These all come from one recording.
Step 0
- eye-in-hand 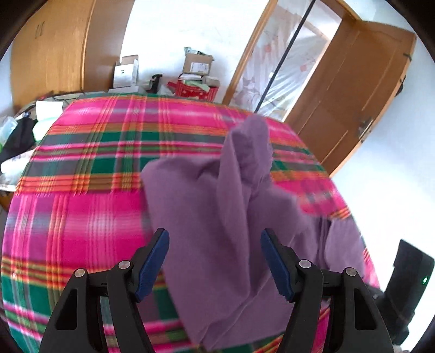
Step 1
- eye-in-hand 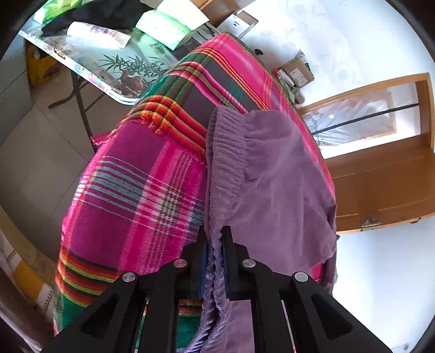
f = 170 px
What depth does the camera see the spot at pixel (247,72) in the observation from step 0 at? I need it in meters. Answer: About 1.334 m.
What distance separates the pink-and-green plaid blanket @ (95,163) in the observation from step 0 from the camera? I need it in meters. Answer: About 0.209 m.
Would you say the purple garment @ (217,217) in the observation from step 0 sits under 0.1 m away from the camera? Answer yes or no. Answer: No.
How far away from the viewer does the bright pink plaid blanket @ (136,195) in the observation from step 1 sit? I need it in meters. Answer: About 0.099 m.
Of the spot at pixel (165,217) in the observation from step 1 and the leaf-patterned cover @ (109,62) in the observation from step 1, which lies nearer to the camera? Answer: The spot at pixel (165,217) in the observation from step 1.
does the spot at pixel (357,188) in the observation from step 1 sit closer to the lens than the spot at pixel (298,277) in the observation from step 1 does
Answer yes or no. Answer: No.
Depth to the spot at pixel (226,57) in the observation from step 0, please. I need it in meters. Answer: About 1.017 m.
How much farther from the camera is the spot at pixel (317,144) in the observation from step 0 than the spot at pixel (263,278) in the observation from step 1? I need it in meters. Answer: 1.119 m.
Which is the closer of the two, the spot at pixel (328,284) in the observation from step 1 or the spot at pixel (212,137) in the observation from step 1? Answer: The spot at pixel (212,137) in the observation from step 1.
